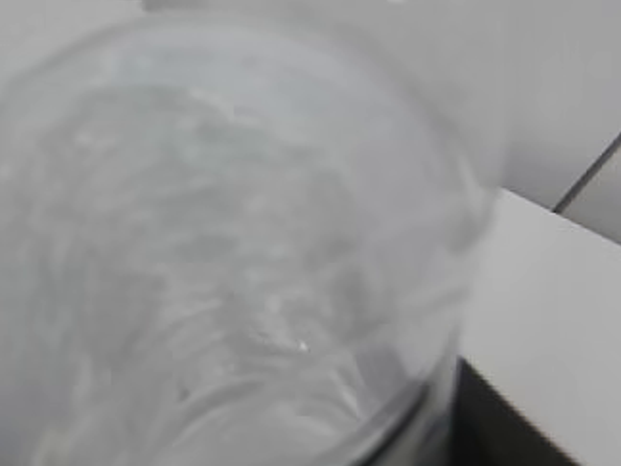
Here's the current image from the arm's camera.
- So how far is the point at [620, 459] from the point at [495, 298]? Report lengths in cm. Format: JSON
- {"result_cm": 6.4}
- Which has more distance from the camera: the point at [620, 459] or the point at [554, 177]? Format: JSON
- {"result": "point at [554, 177]"}
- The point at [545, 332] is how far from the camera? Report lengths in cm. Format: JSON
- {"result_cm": 33.7}
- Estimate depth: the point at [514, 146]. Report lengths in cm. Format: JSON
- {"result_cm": 37.7}
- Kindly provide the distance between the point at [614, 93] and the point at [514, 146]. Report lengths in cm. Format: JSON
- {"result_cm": 4.8}
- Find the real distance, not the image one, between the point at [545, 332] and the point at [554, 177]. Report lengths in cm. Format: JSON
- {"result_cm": 7.5}
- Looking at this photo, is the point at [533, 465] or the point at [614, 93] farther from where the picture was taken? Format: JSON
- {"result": "point at [614, 93]"}
